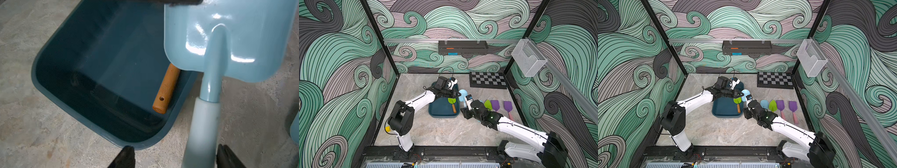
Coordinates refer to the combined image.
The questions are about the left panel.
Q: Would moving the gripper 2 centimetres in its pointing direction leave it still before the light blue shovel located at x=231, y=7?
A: Yes
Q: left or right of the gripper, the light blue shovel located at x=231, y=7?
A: Right, that's it.
